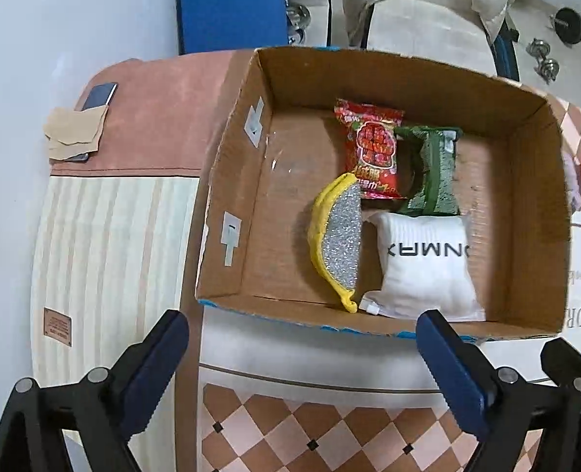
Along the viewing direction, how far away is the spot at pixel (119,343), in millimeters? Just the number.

348

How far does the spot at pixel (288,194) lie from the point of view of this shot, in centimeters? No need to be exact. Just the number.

34

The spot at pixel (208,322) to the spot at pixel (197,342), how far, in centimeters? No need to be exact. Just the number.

3

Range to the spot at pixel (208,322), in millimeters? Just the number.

338

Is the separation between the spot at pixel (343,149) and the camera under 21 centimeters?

no

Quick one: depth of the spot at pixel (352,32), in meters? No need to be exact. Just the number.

0.89

